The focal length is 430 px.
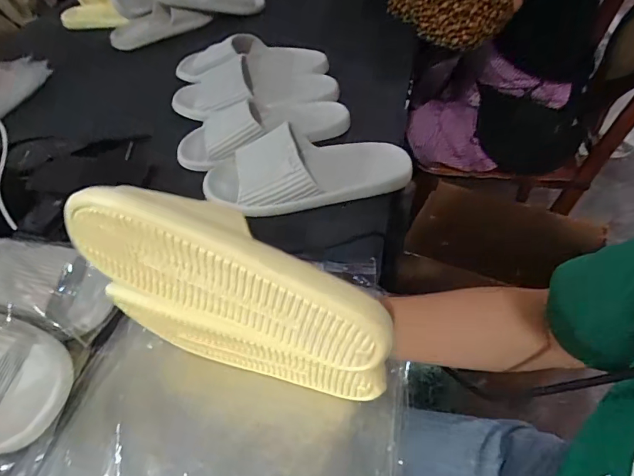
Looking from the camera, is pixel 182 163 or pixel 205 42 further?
pixel 205 42

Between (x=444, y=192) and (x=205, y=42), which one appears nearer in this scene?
(x=205, y=42)

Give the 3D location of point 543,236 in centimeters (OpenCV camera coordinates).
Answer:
(58.7, -0.6, 113.7)

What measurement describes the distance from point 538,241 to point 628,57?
1.678 feet

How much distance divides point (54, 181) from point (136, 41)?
57.7 cm

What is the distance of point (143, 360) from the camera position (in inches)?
16.35

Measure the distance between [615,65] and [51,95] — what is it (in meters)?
1.40

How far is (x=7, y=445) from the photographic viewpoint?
0.35 metres

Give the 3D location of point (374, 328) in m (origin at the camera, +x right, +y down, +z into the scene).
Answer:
(0.037, 0.058, 0.279)

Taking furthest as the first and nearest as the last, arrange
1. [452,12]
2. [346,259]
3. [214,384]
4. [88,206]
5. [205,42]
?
[205,42] → [452,12] → [346,259] → [214,384] → [88,206]

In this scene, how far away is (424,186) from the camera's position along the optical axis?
1.17 meters

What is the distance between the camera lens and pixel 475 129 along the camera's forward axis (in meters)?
1.08

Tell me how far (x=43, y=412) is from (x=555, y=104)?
1182mm

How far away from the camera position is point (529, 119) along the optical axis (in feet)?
3.63

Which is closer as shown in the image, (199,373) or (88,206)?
(88,206)

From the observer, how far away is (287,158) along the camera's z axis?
21.03 inches

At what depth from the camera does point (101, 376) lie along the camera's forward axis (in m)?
0.40

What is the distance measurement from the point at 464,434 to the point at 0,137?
2.255 ft

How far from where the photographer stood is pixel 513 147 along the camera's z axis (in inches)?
43.57

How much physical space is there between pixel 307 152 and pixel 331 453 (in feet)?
1.21

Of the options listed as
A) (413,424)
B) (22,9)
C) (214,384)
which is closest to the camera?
(214,384)

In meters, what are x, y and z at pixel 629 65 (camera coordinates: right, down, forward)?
(0.790, -0.438, 1.100)

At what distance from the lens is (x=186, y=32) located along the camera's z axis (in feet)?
3.35
